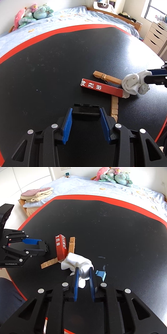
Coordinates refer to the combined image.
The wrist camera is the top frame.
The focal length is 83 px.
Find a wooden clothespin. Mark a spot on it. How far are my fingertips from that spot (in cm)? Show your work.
Where the fingertips would meet: pixel (86, 111), depth ~ 13.1 cm
Wooden clothespin: pixel (107, 78), depth ~ 16.0 cm
Forward = object depth - fingertip depth = 16.0 - 13.1 = 2.9 cm
Right of the fingertips ~ 4.1 cm
Down from the fingertips ~ -5.8 cm
Total distance = sqrt(forward**2 + right**2 + down**2) = sqrt(2.9**2 + 4.1**2 + (-5.8)**2) = 7.7 cm
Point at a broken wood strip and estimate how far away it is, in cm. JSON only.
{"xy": [114, 106], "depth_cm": 14.0}
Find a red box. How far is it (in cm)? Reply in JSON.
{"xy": [102, 87], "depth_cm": 14.4}
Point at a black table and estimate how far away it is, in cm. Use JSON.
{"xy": [44, 73], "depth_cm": 16.5}
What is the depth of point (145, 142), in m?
0.048
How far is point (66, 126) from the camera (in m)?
0.078
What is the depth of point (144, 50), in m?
0.275
